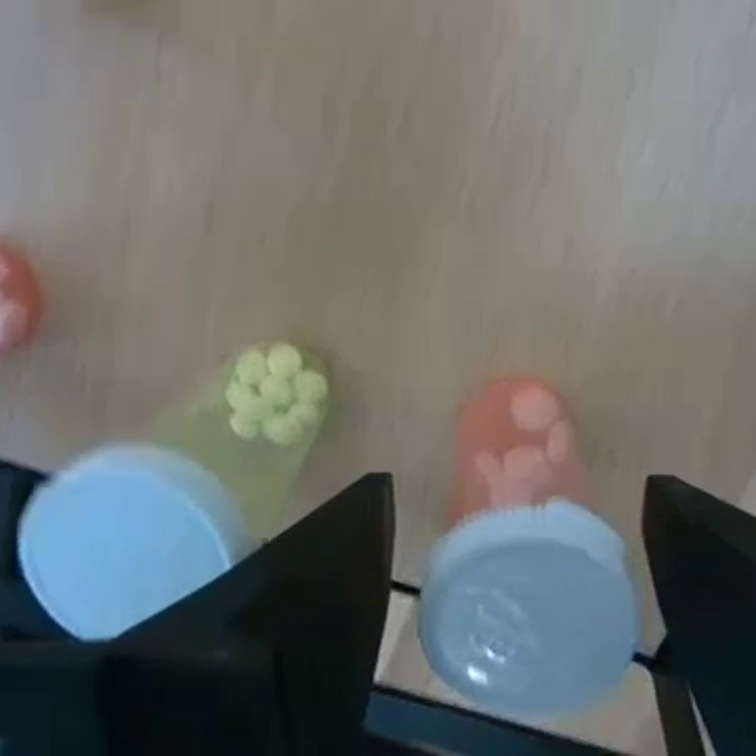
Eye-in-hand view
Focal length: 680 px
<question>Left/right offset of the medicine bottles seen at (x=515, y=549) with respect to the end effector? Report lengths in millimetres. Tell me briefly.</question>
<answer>4 millimetres left, more or less.</answer>
